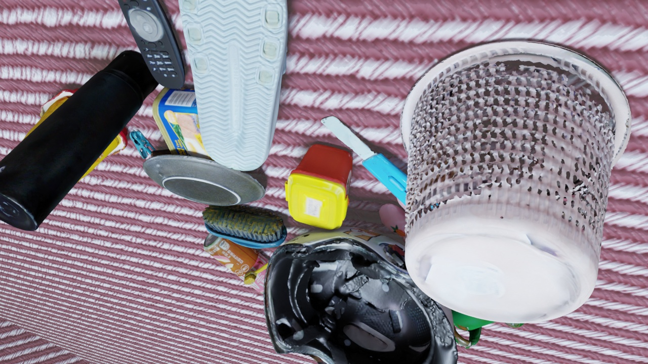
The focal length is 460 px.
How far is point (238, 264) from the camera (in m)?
0.815
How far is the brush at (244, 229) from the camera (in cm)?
76.3
